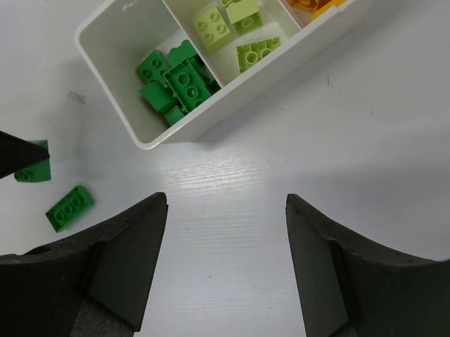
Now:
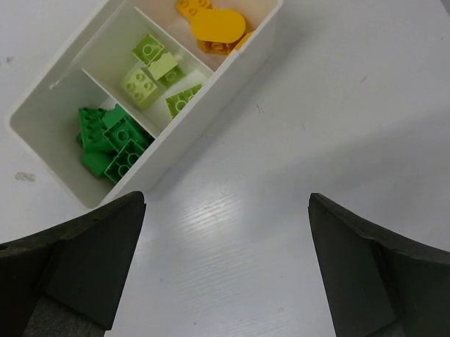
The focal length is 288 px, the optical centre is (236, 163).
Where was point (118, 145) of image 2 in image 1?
[177, 89]
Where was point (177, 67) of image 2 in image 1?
[256, 14]
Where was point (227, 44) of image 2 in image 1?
[317, 0]
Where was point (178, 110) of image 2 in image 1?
[247, 62]
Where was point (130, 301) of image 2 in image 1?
hidden
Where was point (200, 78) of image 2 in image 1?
[277, 32]
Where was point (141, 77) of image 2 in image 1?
[216, 17]
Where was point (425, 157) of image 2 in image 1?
out of view
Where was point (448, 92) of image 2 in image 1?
out of view
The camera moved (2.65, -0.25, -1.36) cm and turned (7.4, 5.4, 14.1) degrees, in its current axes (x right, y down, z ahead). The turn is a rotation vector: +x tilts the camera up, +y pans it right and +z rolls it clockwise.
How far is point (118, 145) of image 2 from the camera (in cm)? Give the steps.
Match in image 1: (177, 89)
Lens distortion: small
Without the rotation = (177, 89) rotated by (-7.4, -5.4, -14.1) degrees = (138, 146)
Disparity in x = 138 − 118 = 20 px
Pixels from centre = 138 − 236 = -98 px
Depth = (focal length × move right − pixels from centre × move ahead) / disparity = (288 × 2.65 − (-98) × (-1.36)) / 20 = (763.2 − 133.28) / 20 = 629.92 / 20 = 31.5 cm
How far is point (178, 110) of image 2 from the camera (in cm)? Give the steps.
Match in image 1: (247, 62)
Lens distortion: small
Without the rotation = (247, 62) rotated by (-7.4, -5.4, -14.1) degrees = (200, 105)
Disparity in x = 200 − 178 = 22 px
Pixels from centre = 200 − 236 = -36 px
Depth = (focal length × move right − pixels from centre × move ahead) / disparity = (288 × 2.65 − (-36) × (-1.36)) / 22 = (763.2 − 48.96) / 22 = 714.24 / 22 = 32.5 cm
